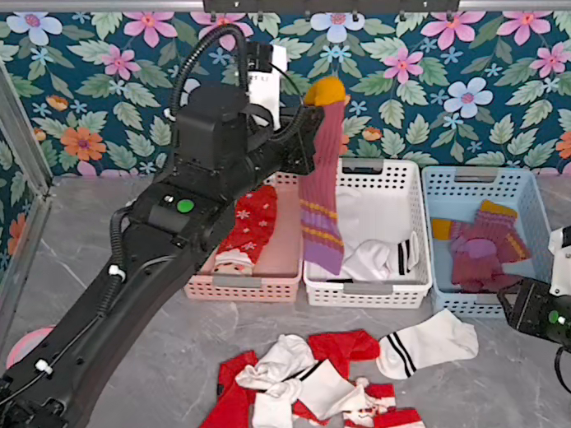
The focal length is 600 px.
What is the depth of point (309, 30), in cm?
101.4
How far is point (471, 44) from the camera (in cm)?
103.6
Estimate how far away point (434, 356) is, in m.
0.973
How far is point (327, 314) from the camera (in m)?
1.025
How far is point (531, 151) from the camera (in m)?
1.220
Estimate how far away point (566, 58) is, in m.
1.057
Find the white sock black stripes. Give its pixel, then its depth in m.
(407, 250), 1.077 m
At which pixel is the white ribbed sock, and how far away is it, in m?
(288, 375), 0.922 m
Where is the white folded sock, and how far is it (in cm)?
(443, 337), 99.1 cm
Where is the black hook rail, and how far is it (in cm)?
(356, 2), 93.1 cm
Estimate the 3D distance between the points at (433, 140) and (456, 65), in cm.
17.0
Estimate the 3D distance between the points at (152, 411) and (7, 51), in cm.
65.7
